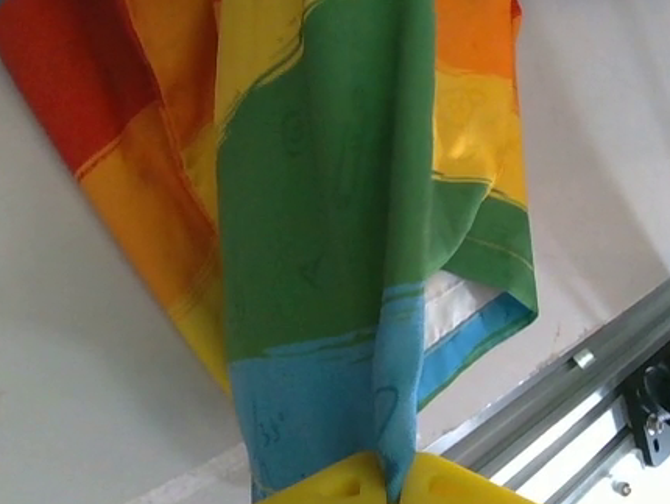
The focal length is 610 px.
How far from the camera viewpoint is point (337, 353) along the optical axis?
9.9 centimetres

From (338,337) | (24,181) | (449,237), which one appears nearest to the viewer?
(338,337)

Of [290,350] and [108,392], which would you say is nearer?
[290,350]

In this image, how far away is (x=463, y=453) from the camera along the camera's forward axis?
0.329 metres

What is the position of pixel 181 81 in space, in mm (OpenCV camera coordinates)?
(-57, -63, 234)

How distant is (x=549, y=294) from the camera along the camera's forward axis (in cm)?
36.9

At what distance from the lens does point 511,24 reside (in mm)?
337

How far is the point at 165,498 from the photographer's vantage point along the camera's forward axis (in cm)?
24.1

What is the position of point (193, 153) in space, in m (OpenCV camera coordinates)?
(-0.053, -0.037, 0.236)

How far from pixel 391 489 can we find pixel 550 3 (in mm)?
379

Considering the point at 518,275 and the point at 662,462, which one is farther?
the point at 662,462

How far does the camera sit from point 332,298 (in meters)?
0.100

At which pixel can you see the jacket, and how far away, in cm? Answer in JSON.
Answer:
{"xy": [340, 200], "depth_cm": 9.8}

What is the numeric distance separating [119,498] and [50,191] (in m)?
0.115

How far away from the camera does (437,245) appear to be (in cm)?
29.2

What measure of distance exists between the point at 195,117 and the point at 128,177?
0.109ft

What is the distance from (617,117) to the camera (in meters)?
0.416
